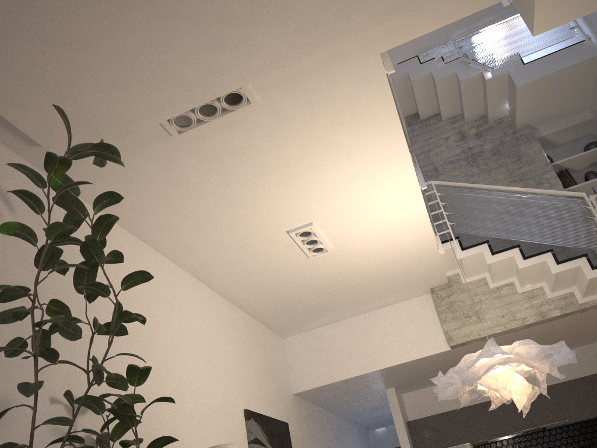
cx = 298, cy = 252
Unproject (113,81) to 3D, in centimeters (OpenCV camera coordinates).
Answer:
(-107, -99, 300)

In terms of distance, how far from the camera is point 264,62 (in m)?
3.08

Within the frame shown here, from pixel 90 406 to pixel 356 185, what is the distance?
274 centimetres

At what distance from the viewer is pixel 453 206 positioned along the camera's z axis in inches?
249

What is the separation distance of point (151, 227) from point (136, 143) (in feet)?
3.50

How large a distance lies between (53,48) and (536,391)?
401 cm

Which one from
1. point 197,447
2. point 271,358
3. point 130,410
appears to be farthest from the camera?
point 271,358

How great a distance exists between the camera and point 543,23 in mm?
3614

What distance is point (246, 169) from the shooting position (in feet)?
13.5

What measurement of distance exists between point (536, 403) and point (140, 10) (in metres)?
7.27

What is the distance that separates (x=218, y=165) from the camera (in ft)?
13.1

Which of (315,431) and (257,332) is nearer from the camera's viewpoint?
(257,332)

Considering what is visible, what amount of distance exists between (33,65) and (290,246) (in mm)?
2983

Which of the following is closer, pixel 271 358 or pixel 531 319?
pixel 531 319

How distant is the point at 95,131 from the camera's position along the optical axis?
3307mm

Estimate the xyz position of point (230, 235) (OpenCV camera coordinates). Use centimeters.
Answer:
(-65, -16, 491)

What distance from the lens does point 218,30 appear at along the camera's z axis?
2837mm

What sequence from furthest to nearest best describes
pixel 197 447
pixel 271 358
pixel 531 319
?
pixel 271 358 > pixel 531 319 > pixel 197 447

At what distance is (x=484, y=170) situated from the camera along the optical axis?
7357 mm

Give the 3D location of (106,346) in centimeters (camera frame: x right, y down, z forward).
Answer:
(-139, 68, 375)

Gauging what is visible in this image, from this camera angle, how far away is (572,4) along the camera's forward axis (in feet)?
11.6

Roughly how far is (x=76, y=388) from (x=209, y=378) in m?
1.86

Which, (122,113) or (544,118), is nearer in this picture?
(122,113)
